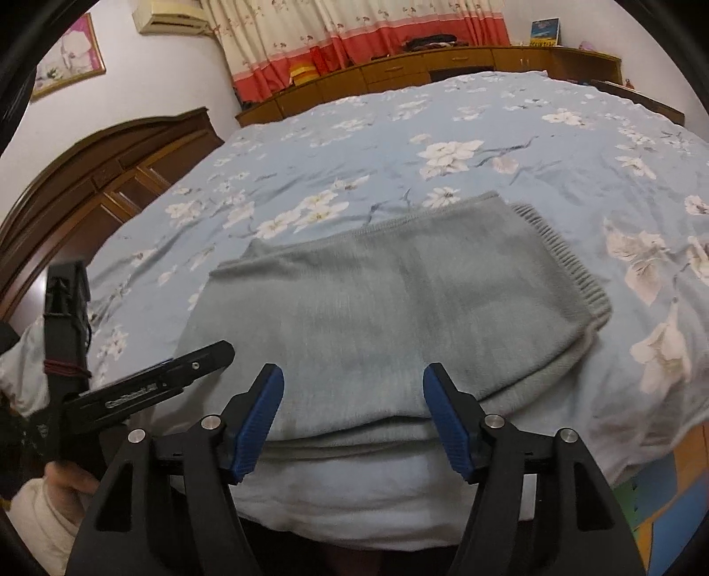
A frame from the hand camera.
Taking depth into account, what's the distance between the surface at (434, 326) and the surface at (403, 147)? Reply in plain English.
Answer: About 0.380 m.
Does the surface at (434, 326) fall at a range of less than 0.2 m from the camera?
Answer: yes
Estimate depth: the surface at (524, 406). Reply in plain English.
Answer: Maybe 0.105 m.
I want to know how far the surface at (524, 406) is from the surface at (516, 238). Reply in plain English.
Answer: Roughly 0.099 m.
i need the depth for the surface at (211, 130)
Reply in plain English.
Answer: Roughly 1.446 m from the viewpoint.
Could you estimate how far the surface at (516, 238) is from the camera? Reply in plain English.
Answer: Somewhere near 0.144 m.
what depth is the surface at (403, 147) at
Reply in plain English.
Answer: It's about 0.407 m away.
